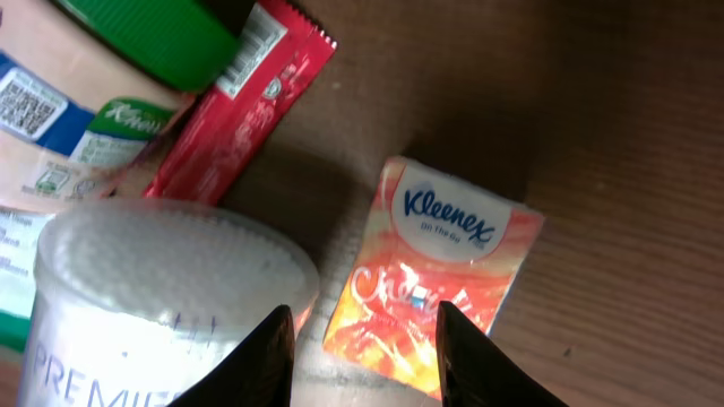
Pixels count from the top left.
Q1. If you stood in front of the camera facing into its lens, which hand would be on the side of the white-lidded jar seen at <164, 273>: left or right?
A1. Right

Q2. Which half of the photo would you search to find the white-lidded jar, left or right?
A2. Left

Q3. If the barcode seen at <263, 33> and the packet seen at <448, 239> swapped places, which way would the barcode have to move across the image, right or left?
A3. Right

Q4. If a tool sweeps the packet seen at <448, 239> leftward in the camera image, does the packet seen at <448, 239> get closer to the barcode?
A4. Yes

